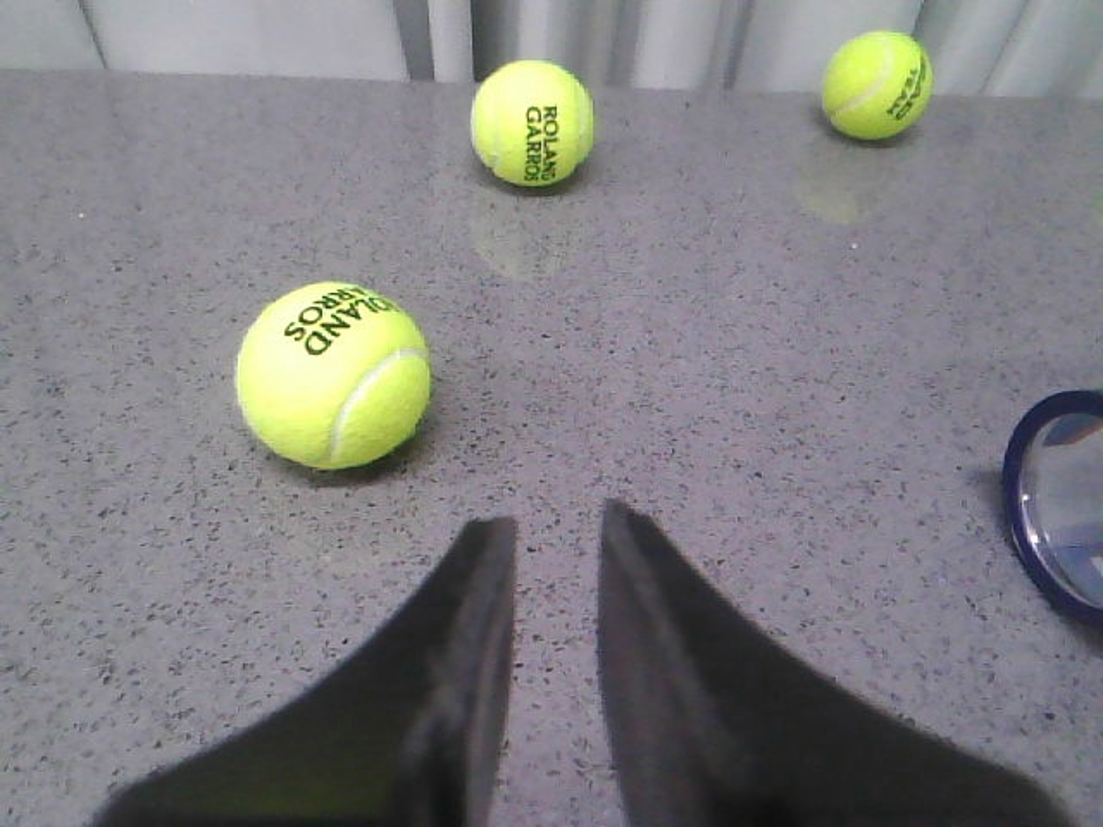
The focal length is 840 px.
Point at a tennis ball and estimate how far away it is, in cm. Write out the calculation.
Pixel: (331, 379)
Edges: (236, 375), (429, 375)
Size in pixels = 429 − 236 = 193 px
Actual size ≈ 6.6 cm
Depth = focal length × actual size / size in pixels = 840 × 6.6 / 193 = 28.7 cm
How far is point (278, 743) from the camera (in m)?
0.065
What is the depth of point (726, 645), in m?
0.081
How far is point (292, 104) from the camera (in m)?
0.550
